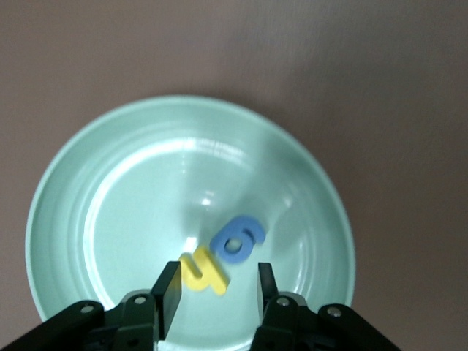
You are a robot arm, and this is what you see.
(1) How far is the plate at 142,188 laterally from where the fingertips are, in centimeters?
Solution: About 5.2 cm to the left, I think.
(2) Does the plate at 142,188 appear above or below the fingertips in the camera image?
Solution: The plate at 142,188 appears above the fingertips in the camera image.
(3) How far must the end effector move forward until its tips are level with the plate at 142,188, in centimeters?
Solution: 2.8 cm.
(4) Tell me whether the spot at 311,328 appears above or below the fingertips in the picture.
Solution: In the picture, the spot at 311,328 is below the fingertips.
